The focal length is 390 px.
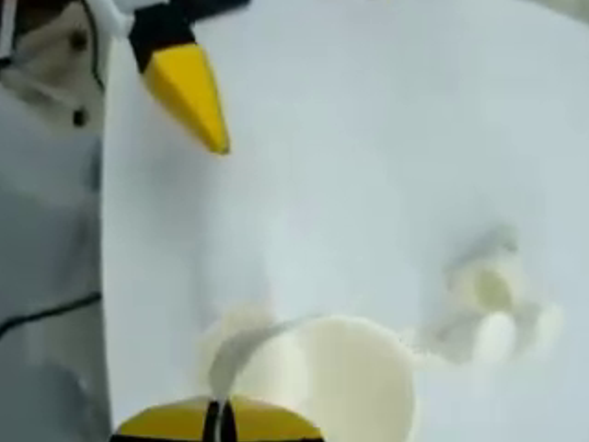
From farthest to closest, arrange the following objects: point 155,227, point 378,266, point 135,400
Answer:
point 378,266 > point 155,227 > point 135,400

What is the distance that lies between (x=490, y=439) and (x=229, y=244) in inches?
14.16

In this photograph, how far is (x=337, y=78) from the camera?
41.9cm

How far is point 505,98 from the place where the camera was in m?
0.47

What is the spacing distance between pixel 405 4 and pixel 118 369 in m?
0.57

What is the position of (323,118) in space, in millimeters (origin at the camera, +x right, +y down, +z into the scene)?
(32, -106, 400)

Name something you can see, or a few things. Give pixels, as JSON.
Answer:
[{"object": "held cup", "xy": [343, 396]}, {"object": "standing cup", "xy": [232, 341]}]

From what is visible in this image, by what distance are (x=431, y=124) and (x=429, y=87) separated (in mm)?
54

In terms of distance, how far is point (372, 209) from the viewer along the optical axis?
1.256 ft

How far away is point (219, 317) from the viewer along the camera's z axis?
0.33 metres

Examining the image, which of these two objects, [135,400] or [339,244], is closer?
[135,400]

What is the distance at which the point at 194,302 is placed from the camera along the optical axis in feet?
1.07

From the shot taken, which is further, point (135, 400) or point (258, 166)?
point (258, 166)

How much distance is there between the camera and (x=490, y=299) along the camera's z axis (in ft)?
1.09

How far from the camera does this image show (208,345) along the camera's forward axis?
320mm

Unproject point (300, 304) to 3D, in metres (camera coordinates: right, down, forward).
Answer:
(0.007, 0.075, 0.345)

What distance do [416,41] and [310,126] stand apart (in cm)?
21.6

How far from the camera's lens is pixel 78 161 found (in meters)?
0.33
